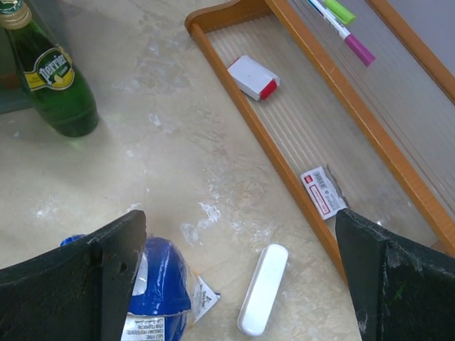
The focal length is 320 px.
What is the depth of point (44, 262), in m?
0.09
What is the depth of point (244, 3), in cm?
52.5
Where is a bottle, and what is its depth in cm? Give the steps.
Pixel: (59, 91)
Edge pixels: (20, 78), (64, 50)
Size in the image = √((64 − 20)² + (78 − 50)²) = 52 px
True size ≈ 5.4 cm
Depth = focal length × true size ÷ size in the image = 320 × 5.4 ÷ 52 = 33.2 cm
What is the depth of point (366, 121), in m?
0.32
